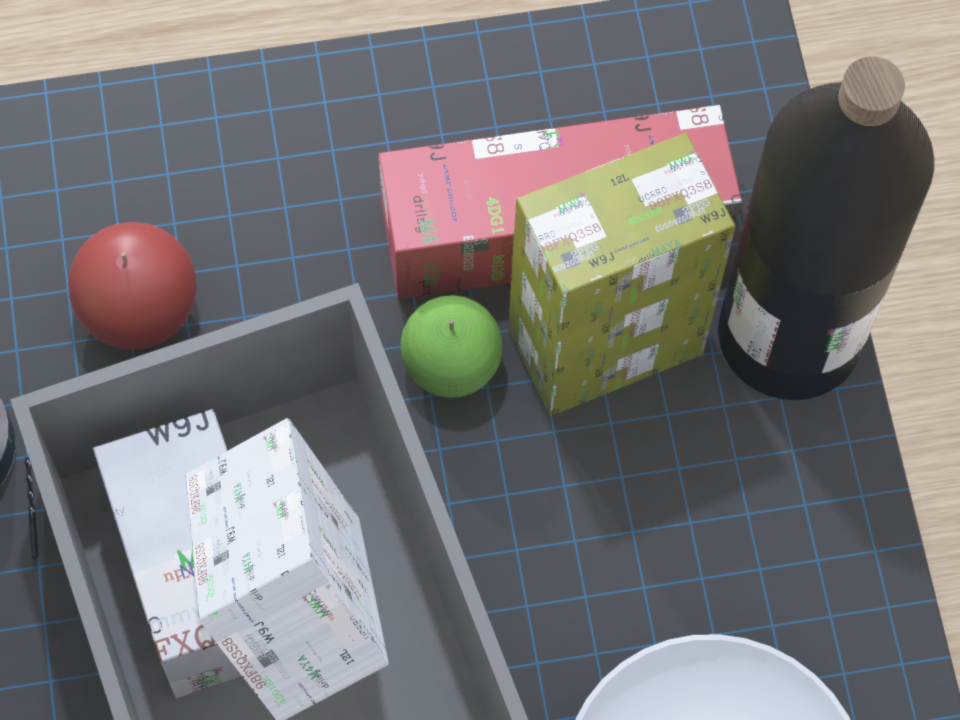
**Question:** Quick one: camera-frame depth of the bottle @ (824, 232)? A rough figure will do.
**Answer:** Looks like 1.2 m.

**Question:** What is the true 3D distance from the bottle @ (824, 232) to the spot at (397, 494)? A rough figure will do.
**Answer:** Close to 0.3 m.

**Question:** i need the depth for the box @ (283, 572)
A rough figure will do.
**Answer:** The depth is 1.2 m.

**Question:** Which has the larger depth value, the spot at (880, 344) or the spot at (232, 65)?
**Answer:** The spot at (880, 344) is the more distant one.

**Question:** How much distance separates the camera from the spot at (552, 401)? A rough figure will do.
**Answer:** About 1.4 m from the camera.

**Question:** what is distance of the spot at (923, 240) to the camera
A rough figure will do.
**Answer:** Roughly 2.2 m from the viewpoint.

